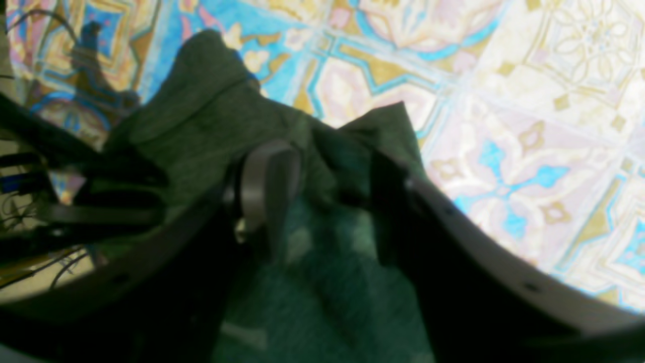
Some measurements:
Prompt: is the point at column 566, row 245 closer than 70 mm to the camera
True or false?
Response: false

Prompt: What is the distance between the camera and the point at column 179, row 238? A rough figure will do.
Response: The point at column 179, row 238 sits about 69 mm away.

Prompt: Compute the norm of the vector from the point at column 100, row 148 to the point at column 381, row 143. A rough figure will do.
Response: About 191 mm.

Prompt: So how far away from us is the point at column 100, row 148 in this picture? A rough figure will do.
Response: The camera is 191 mm from the point at column 100, row 148.

